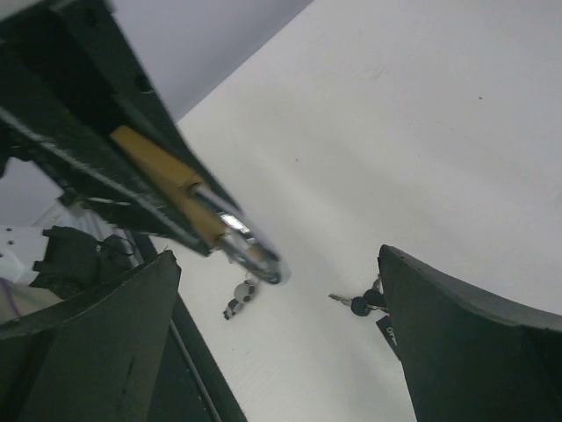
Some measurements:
> Is the distance from the camera to pixel (425, 25) greater than the distance to pixel (261, 250)?
Yes
> Estimate the distance from the camera to pixel (77, 70).
16.0 cm
> Depth to pixel (231, 64), please.
78.3 cm
> Which lies at a shorter distance from the camera: pixel (195, 282) or pixel (465, 360)?
Pixel (465, 360)
> Depth estimate for pixel (131, 186), please.
15.6 cm
> What's the 3D distance pixel (261, 250) to pixel (425, 25)?
58.2 cm
